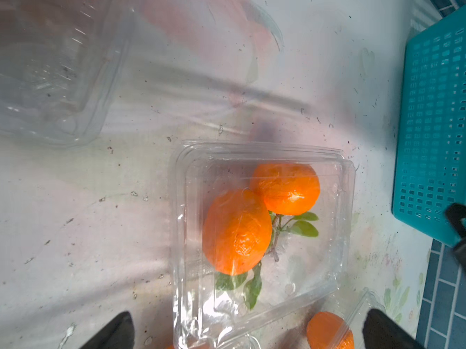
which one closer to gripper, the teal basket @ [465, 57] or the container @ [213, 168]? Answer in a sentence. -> The container is the nearer one.
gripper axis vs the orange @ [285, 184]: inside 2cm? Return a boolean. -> false
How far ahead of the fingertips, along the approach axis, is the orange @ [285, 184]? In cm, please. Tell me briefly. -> Still 11.5cm.
